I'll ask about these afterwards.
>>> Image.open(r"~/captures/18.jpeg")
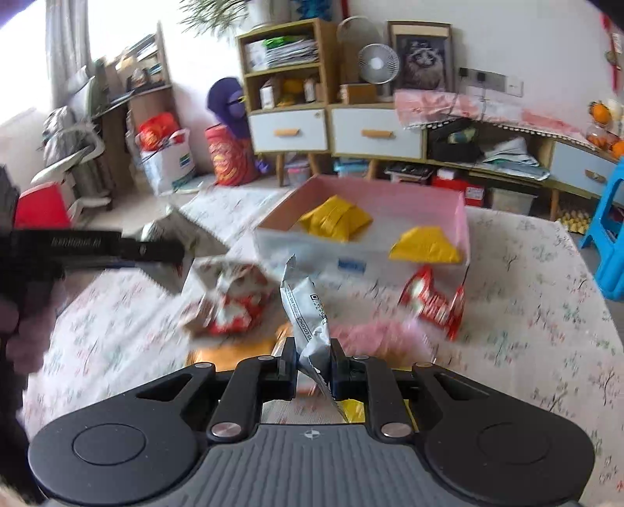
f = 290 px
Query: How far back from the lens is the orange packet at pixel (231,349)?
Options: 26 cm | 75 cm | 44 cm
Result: 26 cm
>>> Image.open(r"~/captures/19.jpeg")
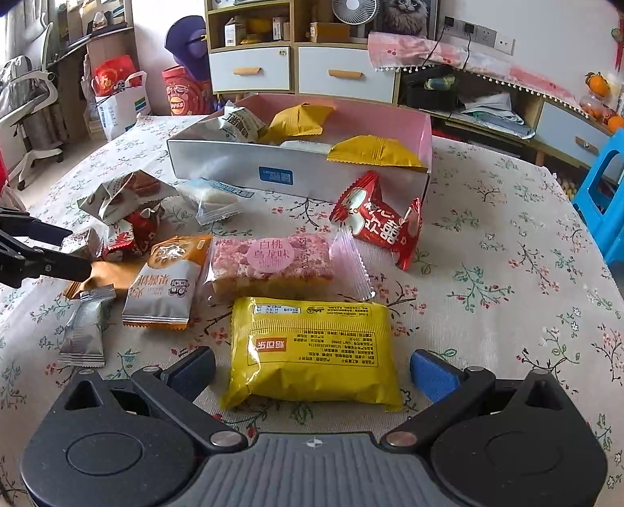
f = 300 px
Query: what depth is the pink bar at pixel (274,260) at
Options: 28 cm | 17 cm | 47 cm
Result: 17 cm
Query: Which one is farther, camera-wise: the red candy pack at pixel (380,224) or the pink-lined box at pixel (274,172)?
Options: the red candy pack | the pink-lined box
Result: the pink-lined box
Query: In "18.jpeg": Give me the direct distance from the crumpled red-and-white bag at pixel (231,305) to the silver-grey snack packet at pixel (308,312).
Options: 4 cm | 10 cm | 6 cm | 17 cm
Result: 17 cm
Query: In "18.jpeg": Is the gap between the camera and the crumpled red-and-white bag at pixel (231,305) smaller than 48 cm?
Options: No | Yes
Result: Yes
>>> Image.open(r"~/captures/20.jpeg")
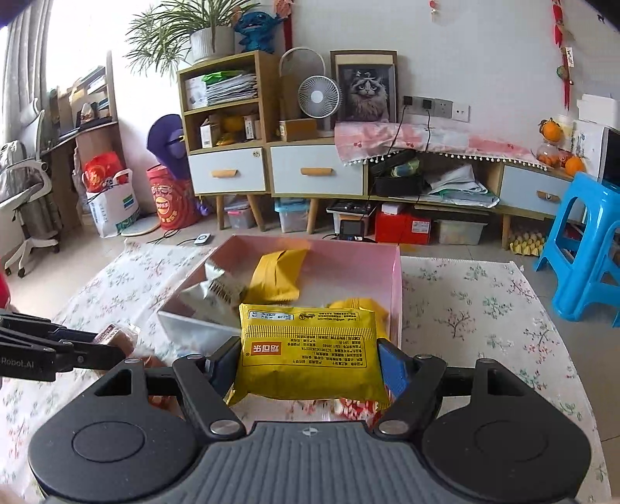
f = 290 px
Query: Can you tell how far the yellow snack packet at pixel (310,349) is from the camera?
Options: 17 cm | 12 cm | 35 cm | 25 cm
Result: 12 cm
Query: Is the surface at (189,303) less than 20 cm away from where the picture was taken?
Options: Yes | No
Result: No
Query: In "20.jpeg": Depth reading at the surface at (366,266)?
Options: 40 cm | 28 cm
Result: 40 cm
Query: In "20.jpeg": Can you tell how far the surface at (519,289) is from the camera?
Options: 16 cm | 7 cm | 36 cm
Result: 36 cm
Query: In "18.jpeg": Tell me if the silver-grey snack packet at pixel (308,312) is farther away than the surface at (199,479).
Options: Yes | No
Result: Yes
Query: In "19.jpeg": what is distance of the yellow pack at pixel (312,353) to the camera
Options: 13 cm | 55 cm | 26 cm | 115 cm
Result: 13 cm
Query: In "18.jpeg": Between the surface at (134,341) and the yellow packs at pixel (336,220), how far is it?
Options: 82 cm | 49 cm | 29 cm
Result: 29 cm
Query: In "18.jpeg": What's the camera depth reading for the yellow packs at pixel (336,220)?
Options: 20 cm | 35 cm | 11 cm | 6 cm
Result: 35 cm
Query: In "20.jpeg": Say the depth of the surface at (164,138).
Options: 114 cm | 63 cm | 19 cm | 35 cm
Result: 114 cm
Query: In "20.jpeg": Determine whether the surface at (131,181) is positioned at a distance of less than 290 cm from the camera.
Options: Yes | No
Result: Yes
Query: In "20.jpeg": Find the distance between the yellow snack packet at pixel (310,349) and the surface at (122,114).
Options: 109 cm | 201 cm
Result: 201 cm
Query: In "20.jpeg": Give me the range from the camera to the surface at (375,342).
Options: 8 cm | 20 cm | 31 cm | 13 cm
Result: 13 cm
